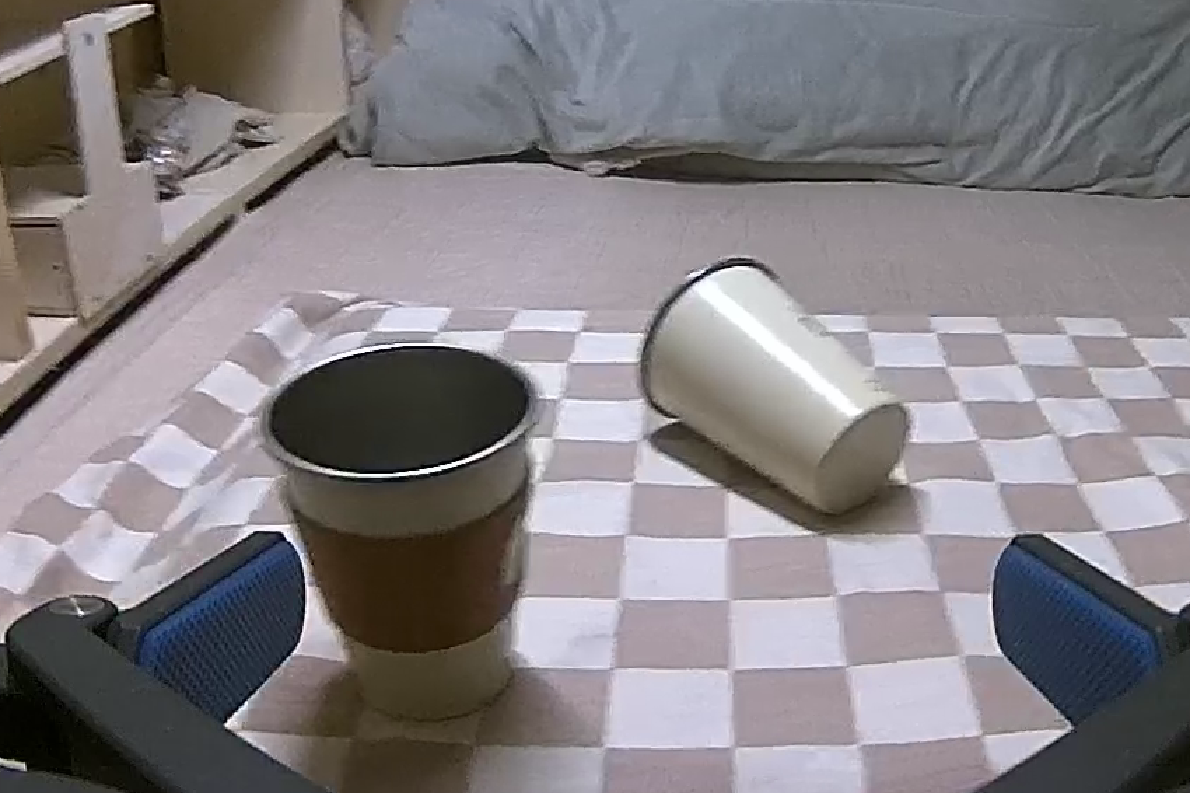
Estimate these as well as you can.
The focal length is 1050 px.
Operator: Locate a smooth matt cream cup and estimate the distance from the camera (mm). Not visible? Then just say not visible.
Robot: column 777, row 402, 422 mm
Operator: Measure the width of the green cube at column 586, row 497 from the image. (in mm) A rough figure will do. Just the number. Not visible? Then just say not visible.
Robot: not visible
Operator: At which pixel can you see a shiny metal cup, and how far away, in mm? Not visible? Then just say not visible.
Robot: column 408, row 535, 275 mm
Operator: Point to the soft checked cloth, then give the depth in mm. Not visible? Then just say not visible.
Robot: column 734, row 622, 364 mm
